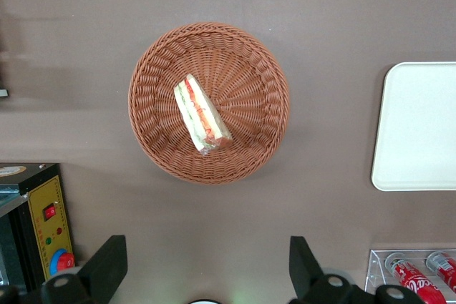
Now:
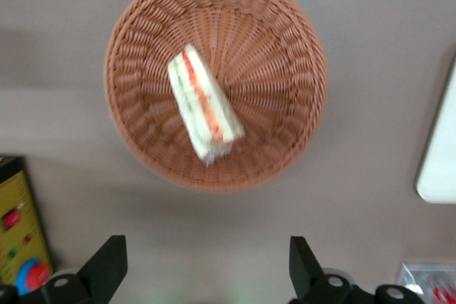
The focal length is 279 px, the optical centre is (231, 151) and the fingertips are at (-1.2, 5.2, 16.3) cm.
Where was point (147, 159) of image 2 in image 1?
[157, 160]
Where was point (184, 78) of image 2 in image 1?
[186, 97]
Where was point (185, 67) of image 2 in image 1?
[186, 89]
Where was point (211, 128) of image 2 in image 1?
[206, 130]
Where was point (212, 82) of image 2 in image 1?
[207, 99]
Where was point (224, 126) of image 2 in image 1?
[215, 128]
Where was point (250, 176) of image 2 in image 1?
[237, 172]
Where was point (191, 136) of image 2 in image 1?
[191, 137]
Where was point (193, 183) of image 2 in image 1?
[193, 178]
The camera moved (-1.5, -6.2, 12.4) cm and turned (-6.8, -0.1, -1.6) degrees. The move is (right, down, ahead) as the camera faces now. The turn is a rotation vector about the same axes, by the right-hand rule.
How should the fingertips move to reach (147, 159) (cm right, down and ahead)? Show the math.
Match in image 1: (157, 160)
Lens distortion: small
Corrected for the turn = (157, 160) rotated by (6.8, 0.1, 1.6) degrees = (157, 125)
Parallax in y = 125 − 159 = -34 px
Pixels from centre = 125 − 151 = -26 px
Depth = (focal length × move down − pixels from centre × move ahead) / parallax = (279 × (-6.2) − (-26) × 12.4) / (-34) = (-1729.8 − (-322.4)) / (-34) = -1407.4 / (-34) = 41.4 cm
Right of the camera = (x − centre x) × depth / focal length = (147 − 231) × 41.4 / 279 = -12.5 cm
Down from the camera = (y − centre y) × depth / focal length = (159 − 151) × 41.4 / 279 = 1.2 cm
Offset = (right, down, depth) − fingertips = (-12.5, 1.2, 41.4) − (-1.2, 5.2, 16.3) = (-11.3, -4.0, 25.1) cm
Between the fingers? no
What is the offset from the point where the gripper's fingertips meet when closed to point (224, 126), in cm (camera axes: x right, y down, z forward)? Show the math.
Match in image 1: (215, 128)
Lens distortion: small
Corrected for the turn = (215, 128) rotated by (6.8, 0.1, 1.6) degrees = (216, 94)
Parallax in y = 94 − 126 = -32 px
Pixels from centre = 94 − 151 = -57 px
Depth = (focal length × move down − pixels from centre × move ahead) / parallax = (279 × (-6.2) − (-57) × 12.4) / (-32) = (-1729.8 − (-706.8)) / (-32) = -1023 / (-32) = 32.0 cm
Right of the camera = (x − centre x) × depth / focal length = (224 − 231) × 32.0 / 279 = -0.8 cm
Down from the camera = (y − centre y) × depth / focal length = (126 − 151) × 32.0 / 279 = -2.9 cm
Offset = (right, down, depth) − fingertips = (-0.8, -2.9, 32.0) − (-1.2, 5.2, 16.3) = (0.4, -8.1, 15.7) cm
Between the fingers? no
